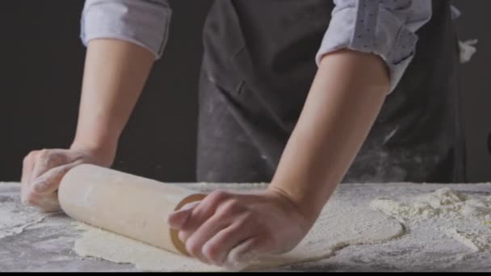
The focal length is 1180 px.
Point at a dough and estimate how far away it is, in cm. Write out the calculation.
Location: (309, 248)
Endpoints: (79, 253), (401, 229)
Span in pixels = √((401 − 79)² + (253 − 229)²) = 323 px
Actual span ≈ 37.2 cm
Distance from the camera = focal length × actual span ÷ span in pixels = 1180 × 37.2 ÷ 323 = 135.9 cm
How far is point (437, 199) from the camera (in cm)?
153.2
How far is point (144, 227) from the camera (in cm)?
131.2
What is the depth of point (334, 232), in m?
1.388
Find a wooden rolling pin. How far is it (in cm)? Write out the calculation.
Location: (124, 203)
Endpoints: (60, 184), (202, 198)
Span in pixels = √((202 − 60)² + (198 − 184)²) = 143 px
Actual span ≈ 16.5 cm
Distance from the camera = focal length × actual span ÷ span in pixels = 1180 × 16.5 ÷ 143 = 136.2 cm
